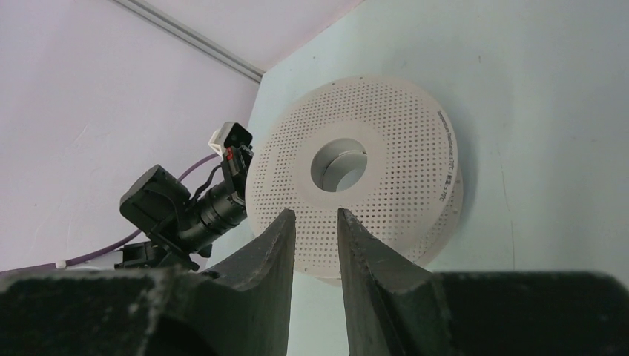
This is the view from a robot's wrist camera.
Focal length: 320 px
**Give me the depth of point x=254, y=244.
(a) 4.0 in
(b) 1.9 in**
(a)

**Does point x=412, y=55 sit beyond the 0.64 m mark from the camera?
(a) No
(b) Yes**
(a)

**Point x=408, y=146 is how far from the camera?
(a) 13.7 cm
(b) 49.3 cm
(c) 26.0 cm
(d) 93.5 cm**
(c)

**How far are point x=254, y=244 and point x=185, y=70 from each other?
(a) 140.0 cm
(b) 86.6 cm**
(b)

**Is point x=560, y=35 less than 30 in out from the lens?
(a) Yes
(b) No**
(a)

